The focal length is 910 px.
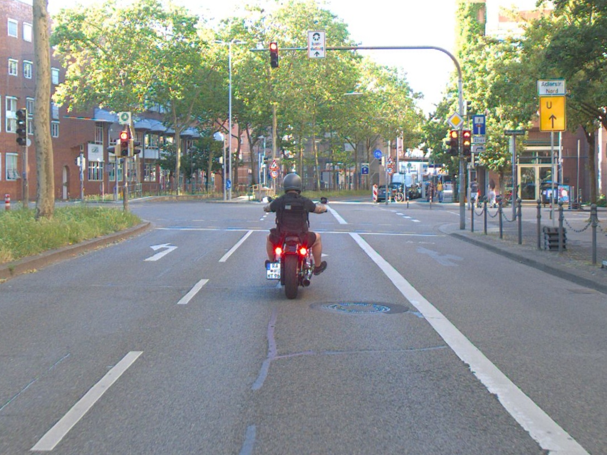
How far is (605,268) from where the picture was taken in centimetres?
1503

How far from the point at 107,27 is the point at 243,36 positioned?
10.4 meters

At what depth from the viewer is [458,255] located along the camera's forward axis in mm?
19106

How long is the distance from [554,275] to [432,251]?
15.3 ft

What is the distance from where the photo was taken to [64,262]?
16997 millimetres

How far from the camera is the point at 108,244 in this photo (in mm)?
21427

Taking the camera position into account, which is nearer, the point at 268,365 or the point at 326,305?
the point at 268,365

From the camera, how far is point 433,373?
291 inches

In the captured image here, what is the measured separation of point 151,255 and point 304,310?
311 inches

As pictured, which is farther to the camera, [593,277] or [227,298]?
[593,277]

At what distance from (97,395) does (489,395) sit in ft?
9.40

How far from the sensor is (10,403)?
643 centimetres

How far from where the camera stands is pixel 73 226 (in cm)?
2033

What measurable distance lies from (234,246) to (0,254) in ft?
22.2

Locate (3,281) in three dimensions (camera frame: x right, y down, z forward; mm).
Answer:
(-4456, 762, 13619)

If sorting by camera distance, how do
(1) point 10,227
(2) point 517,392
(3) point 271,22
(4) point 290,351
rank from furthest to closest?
(3) point 271,22 → (1) point 10,227 → (4) point 290,351 → (2) point 517,392

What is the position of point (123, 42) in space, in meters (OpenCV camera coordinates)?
(-14.02, -13.73, 70.47)

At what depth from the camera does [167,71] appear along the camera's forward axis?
72216mm

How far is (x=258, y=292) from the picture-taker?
12.8m

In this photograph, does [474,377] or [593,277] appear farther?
[593,277]

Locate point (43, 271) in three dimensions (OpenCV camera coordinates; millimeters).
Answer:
(-4370, 693, 15393)

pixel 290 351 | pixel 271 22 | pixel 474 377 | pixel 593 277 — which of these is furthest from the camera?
pixel 271 22

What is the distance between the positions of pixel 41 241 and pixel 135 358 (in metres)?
10.3
